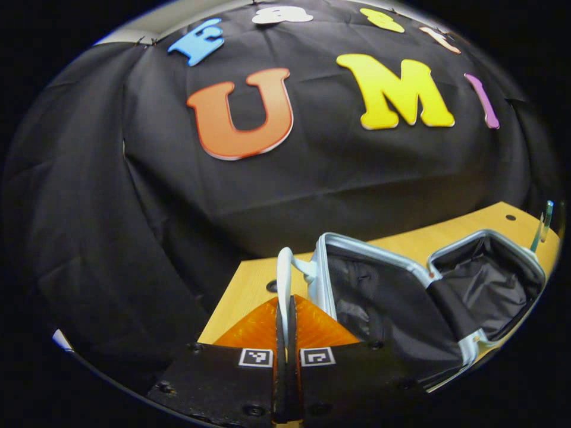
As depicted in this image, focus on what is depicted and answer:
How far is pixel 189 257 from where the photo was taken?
1.767ft

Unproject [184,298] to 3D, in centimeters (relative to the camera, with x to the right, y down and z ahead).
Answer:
(-32.2, 30.4, 48.1)

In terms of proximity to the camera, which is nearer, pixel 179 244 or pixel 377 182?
pixel 377 182

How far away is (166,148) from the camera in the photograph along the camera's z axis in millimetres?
434

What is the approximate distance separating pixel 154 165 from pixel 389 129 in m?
0.66

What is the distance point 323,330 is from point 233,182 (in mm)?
454

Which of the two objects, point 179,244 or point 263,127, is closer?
point 263,127

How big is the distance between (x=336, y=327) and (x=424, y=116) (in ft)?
1.99

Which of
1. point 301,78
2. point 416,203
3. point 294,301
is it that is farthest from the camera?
point 416,203

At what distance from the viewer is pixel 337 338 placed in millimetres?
73

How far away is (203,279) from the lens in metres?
0.57

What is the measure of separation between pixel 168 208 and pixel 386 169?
0.62 meters

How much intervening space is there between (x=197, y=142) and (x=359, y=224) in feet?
1.70

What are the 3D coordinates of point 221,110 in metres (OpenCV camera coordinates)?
(-0.174, -0.318, 0.420)

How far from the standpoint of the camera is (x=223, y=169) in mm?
467

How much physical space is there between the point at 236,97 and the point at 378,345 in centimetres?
57.7

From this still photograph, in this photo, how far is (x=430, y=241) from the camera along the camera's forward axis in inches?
15.81

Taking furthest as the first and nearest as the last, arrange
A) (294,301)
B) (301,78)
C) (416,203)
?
1. (416,203)
2. (301,78)
3. (294,301)

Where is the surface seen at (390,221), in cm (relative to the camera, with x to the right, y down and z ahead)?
(29.5, 2.3, 47.3)

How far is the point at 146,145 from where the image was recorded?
41.3 centimetres

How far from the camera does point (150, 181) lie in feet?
1.45

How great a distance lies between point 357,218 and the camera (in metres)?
0.48

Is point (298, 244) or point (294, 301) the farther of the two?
point (298, 244)
